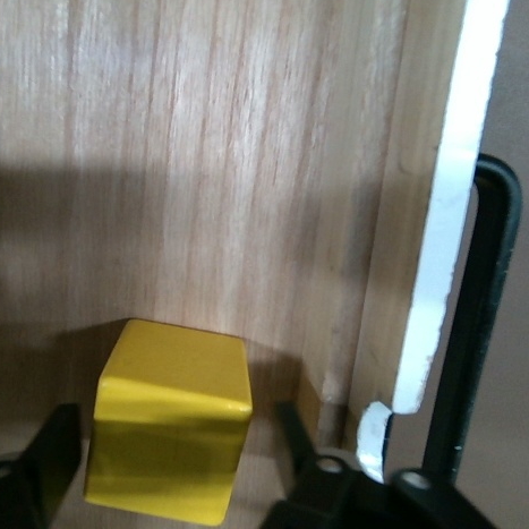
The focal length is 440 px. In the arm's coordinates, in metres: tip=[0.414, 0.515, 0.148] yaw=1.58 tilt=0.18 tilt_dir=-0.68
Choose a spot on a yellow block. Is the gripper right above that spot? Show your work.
Yellow block: pixel (173, 407)
Going straight down, the gripper lands at: (176, 418)
Gap right in the image ≈ 0.004 m
Gap up in the image ≈ 0.021 m
Image right, in the arm's axes = (cos(yaw), sin(yaw)) = (cos(1.58), sin(1.58)) = (-0.009, 1.000)
Image up, in the arm's axes = (-sin(yaw), cos(yaw)) = (-1.000, -0.009)
Move = gap right × image right + gap up × image up = 0.004 × (-0.009, 1.000) + 0.021 × (-1.000, -0.009) = (-0.021, 0.004) m
New position = tip + move = (0.414, 0.515) + (-0.021, 0.004) = (0.393, 0.519) m
Length of the move = √((-0.021)² + 0.004²) = 0.021 m
Lined up (within 0.02 m)? 0.021 ≥ 0.02, so no
